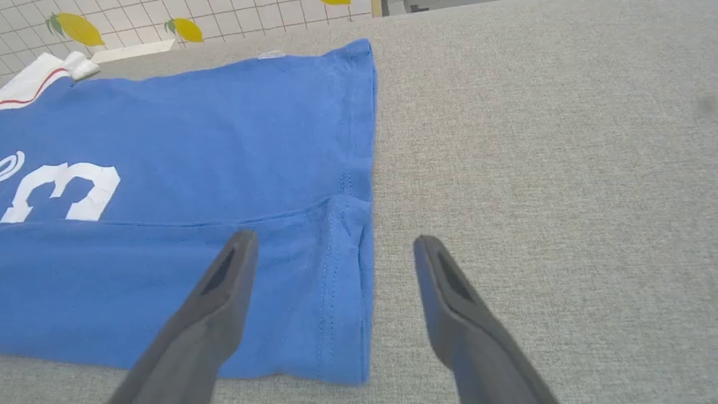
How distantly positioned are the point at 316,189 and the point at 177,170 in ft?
0.336

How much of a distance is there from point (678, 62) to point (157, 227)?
36.2cm

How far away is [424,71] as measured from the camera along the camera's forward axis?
12.02 inches

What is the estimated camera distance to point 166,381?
0.062 meters

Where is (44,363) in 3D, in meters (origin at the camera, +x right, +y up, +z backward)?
(-0.167, -0.086, -0.192)

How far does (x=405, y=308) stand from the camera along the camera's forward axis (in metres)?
0.191

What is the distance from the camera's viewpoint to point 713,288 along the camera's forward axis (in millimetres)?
187

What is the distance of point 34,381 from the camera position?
7.34 inches

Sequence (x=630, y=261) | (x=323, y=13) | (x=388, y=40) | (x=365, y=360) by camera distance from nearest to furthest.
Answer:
1. (x=365, y=360)
2. (x=630, y=261)
3. (x=388, y=40)
4. (x=323, y=13)

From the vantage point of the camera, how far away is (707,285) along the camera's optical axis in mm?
189

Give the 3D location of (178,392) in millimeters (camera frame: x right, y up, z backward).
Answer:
(-30, -32, -63)

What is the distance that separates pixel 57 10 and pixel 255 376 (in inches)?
41.43

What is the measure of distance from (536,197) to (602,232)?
35 millimetres

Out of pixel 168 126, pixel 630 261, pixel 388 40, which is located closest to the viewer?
pixel 630 261

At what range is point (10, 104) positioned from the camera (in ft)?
1.167

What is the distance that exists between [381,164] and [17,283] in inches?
8.88

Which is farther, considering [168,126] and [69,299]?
[168,126]

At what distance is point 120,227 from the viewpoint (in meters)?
0.232

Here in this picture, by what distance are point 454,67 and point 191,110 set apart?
0.205 metres

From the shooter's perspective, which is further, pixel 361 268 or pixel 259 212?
pixel 259 212

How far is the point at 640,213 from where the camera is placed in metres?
0.213

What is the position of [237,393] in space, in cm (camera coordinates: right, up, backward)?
(-5.5, -8.8, -17.5)

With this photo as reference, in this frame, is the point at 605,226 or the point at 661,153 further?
the point at 661,153
